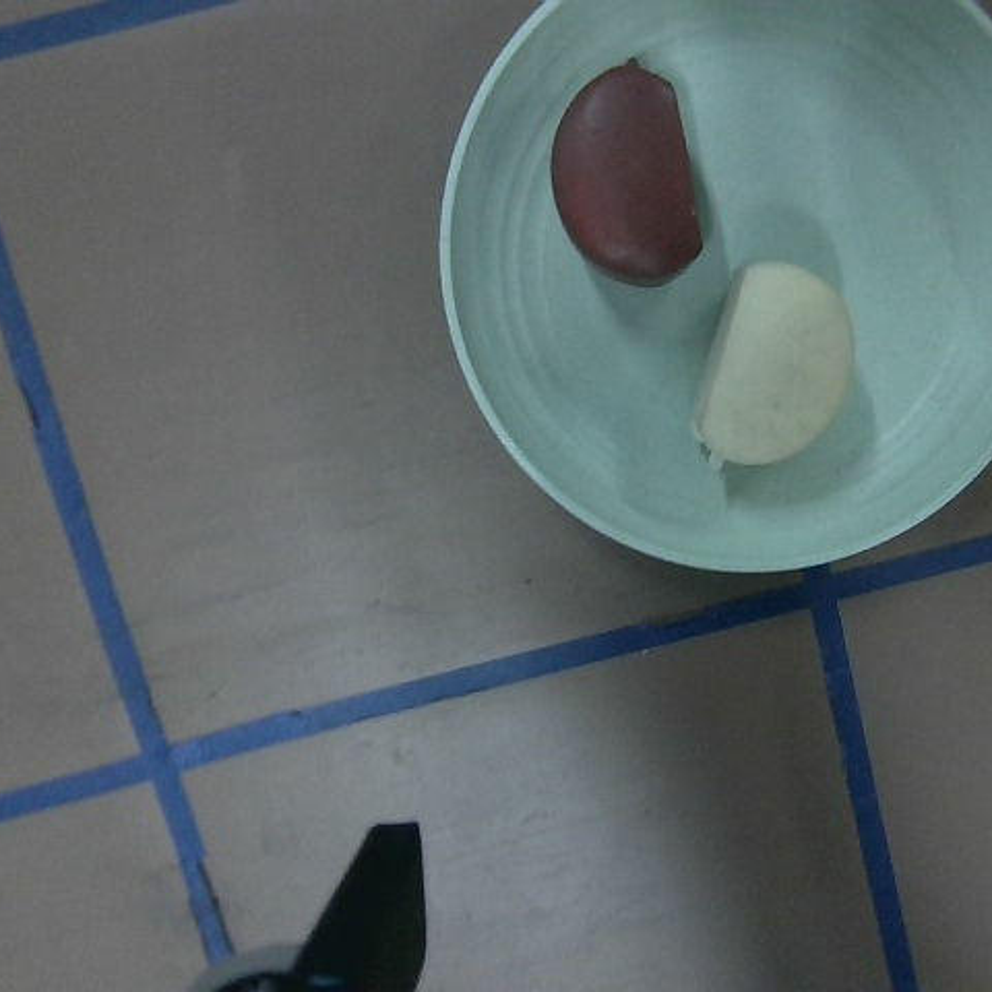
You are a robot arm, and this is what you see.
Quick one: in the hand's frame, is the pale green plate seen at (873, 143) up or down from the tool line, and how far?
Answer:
15.8 centimeters up
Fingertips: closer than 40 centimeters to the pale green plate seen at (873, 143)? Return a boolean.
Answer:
True
